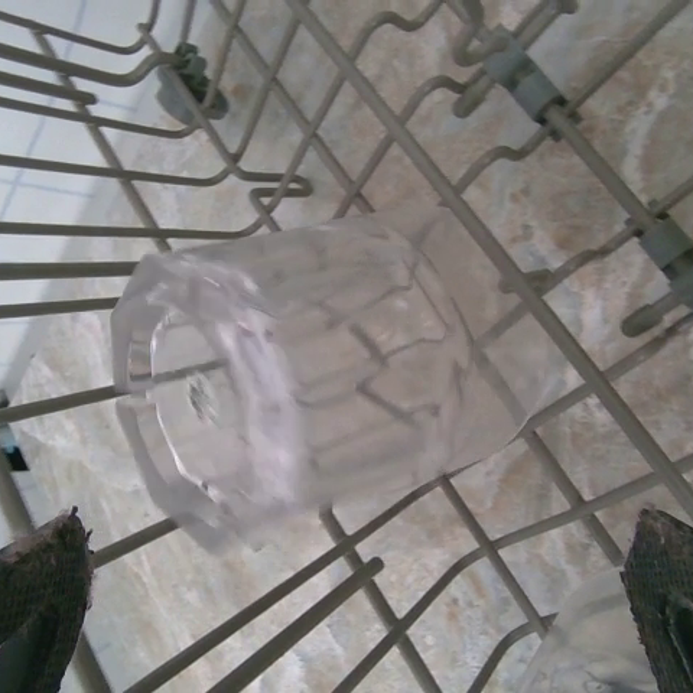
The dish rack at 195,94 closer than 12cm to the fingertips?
No
